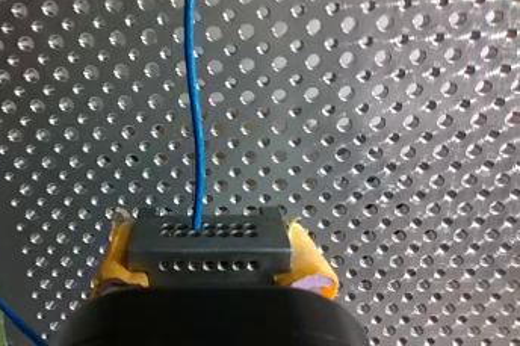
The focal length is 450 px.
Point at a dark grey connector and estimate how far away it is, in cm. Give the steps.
Location: (209, 248)
Edges: (127, 250), (289, 246)
Apparent span = √((289 - 127)² + (250 - 246)²) = 162 px
Physical span ≈ 4.1 cm
Distance = focal length × physical span / apparent span = 450 × 4.1 / 162 = 11.4 cm
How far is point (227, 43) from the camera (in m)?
0.278
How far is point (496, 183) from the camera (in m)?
0.294
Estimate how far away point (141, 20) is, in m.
0.279
